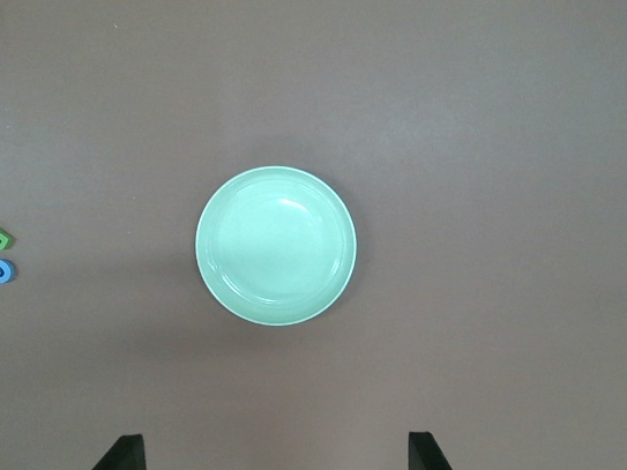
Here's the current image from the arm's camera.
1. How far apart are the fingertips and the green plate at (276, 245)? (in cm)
roughly 42.1 cm
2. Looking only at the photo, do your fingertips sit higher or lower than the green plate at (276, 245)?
lower
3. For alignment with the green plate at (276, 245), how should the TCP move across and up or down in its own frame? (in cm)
left 2.3 cm, then up 5.5 cm
